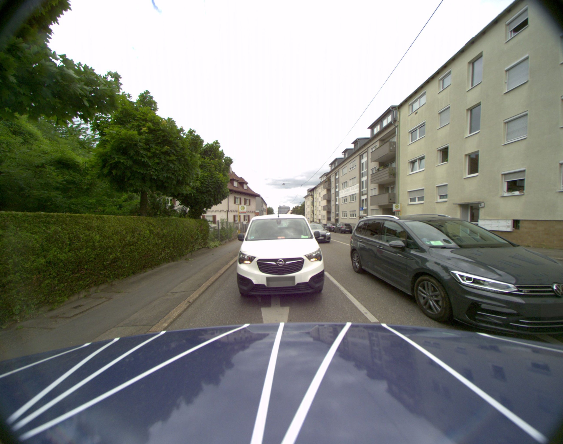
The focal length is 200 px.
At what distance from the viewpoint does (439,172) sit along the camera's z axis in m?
15.7

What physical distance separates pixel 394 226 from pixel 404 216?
18.6 metres

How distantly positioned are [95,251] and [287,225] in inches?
161

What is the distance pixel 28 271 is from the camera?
2936 millimetres

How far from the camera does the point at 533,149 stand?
9949mm

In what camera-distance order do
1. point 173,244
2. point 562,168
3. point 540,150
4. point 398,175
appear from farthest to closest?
point 398,175 → point 540,150 → point 562,168 → point 173,244

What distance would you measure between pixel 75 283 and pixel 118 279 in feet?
3.26

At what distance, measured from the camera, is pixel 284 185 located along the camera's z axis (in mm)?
34554

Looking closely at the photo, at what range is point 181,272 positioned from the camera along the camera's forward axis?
21.1 ft

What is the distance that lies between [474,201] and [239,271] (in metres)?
16.3

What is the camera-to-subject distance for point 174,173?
19.0 feet

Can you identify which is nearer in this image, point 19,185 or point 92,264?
point 92,264

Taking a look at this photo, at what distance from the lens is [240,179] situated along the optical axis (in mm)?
34517

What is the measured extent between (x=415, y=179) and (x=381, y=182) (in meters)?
5.37

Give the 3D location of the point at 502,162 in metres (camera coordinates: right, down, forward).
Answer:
(12.58, -3.54, 11.33)

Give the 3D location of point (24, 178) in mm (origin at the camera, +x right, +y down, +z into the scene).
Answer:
(-8472, -1514, 6495)

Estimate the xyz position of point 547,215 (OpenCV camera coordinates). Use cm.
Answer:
(1268, -43, 948)

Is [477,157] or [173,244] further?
[477,157]

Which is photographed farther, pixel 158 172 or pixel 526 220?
pixel 526 220

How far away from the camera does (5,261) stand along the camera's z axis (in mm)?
2692

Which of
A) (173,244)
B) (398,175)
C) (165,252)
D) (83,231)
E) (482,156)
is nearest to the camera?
(83,231)

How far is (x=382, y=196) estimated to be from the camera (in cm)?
2238

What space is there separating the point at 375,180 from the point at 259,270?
80.3 ft
